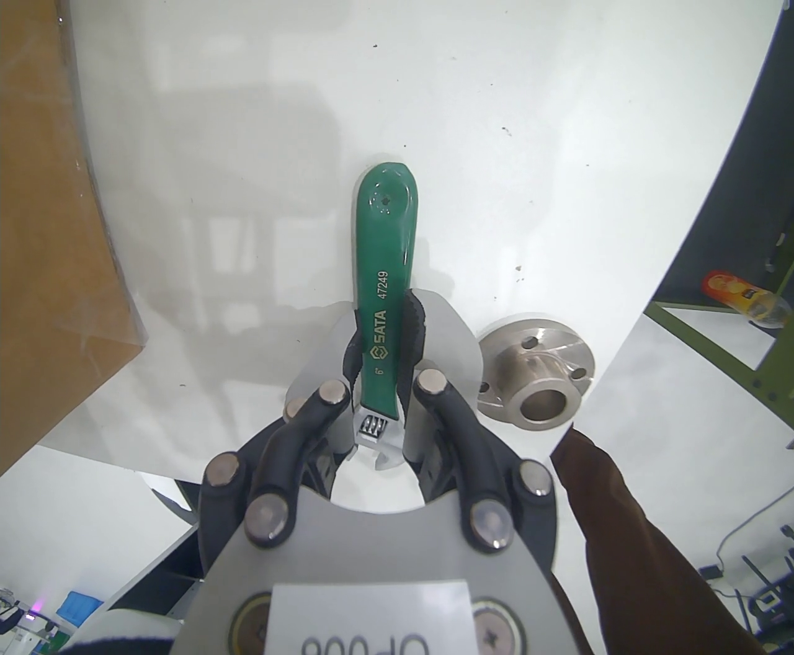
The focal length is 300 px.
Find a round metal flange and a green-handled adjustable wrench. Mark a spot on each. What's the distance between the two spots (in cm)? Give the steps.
Round metal flange: at (538, 367), depth ≈ 11.7 cm
Green-handled adjustable wrench: at (387, 201), depth ≈ 10.0 cm
Difference in the image plane ≈ 8.5 cm
Depth difference = 11.7 - 10.0 = 1.7 cm
Straight-line distance = sqrt(difference in the image plane^2 + depth difference^2) = sqrt(8.5^2 + 1.7^2) = 8.7 cm
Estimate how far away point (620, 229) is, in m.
0.10
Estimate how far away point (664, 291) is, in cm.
60.2
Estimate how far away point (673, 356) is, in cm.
82.7
